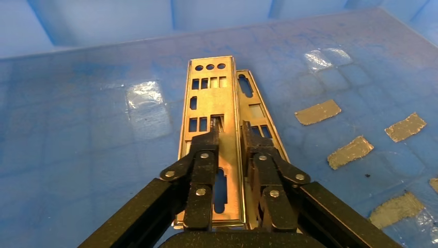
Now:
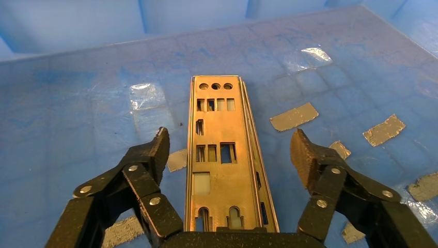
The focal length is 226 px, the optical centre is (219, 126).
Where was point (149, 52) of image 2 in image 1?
[177, 48]
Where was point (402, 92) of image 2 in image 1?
[422, 92]
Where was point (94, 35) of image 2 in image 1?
[127, 31]
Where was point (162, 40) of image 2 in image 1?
[189, 36]
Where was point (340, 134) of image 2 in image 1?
[363, 129]
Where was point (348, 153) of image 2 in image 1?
[371, 147]
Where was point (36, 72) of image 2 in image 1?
[74, 64]
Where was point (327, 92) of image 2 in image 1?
[348, 90]
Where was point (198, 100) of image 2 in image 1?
moved
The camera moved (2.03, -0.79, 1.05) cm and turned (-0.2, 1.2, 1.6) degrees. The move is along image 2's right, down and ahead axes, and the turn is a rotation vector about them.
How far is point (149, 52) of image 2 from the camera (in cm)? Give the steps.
Same point in image 1: (177, 48)
Lens distortion: small
Without the rotation = (177, 48) rotated by (0.2, -1.2, -1.6) degrees = (170, 48)
Parallax in x = 170 - 149 = 21 px
Pixels from centre = 170 - 219 = -49 px
Depth = (focal length * move right - pixels from centre * move ahead) / parallax = (226 * 2.03 - (-49) * 1.05) / 21 = (458.78 - (-51.45)) / 21 = 510.23 / 21 = 24.3 cm
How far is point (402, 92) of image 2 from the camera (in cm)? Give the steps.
Same point in image 1: (422, 92)
Lens distortion: small
Without the rotation = (422, 92) rotated by (0.2, -1.2, -1.6) degrees = (413, 86)
Parallax in x = 413 - 402 = 11 px
Pixels from centre = 413 - 219 = 194 px
Depth = (focal length * move right - pixels from centre * move ahead) / parallax = (226 * 2.03 - 194 * 1.05) / 11 = (458.78 - 203.7) / 11 = 255.08 / 11 = 23.2 cm
